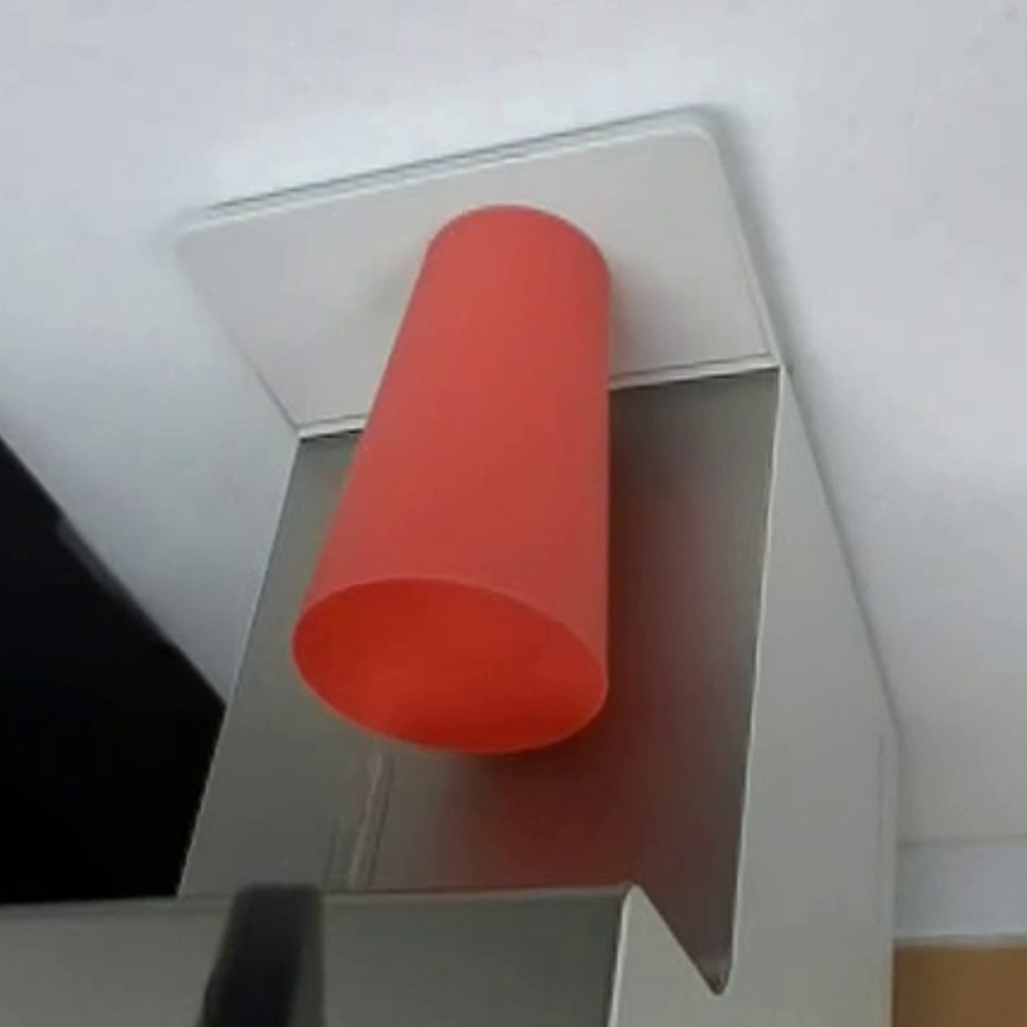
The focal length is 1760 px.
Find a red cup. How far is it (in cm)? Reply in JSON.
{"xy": [448, 628], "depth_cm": 47.4}
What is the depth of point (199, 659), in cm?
81.5
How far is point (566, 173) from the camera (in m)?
0.526
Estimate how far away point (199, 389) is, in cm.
65.4
